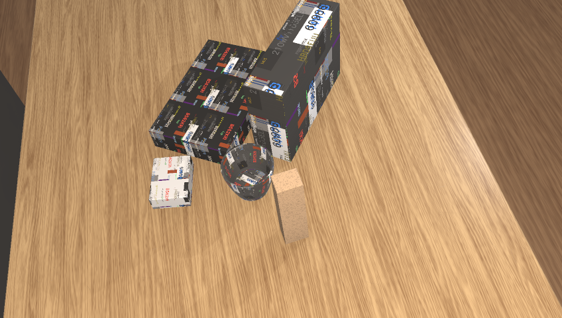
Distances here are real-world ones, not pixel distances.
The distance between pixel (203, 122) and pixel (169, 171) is 89 millimeters.
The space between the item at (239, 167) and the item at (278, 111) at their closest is 22 millimeters.
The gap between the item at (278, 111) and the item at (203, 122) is 25 millimeters.
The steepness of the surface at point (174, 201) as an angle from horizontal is 89 deg.
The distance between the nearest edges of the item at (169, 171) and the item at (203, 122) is 13 millimeters.
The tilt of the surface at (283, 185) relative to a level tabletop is 0 deg.
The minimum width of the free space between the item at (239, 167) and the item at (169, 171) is 54 millimeters.
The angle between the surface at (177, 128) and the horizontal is 0 deg.
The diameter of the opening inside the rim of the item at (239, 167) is 70 millimeters.
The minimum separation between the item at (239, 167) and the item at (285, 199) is 44 millimeters.
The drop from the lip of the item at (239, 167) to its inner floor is 47 millimeters.
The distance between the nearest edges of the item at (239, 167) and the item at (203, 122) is 14 millimeters.
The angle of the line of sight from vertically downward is 36 deg.
